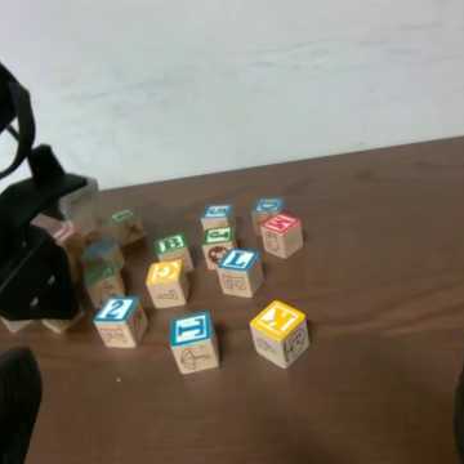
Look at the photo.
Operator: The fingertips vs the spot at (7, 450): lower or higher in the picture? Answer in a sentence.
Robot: In the picture, the fingertips appear higher than the spot at (7, 450).
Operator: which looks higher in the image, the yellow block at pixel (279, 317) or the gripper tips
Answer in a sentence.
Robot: In the image, the yellow block at pixel (279, 317) appears higher than the gripper tips.
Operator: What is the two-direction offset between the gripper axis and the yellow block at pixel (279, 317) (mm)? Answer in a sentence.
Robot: The sideways and vertical offset from the gripper's axis to the yellow block at pixel (279, 317) is 25 millimeters to the right and 111 millimeters down.
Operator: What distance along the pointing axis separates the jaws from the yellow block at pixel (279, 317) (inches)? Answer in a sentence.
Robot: The axial distance from the jaws to the yellow block at pixel (279, 317) is 6.9 inches.
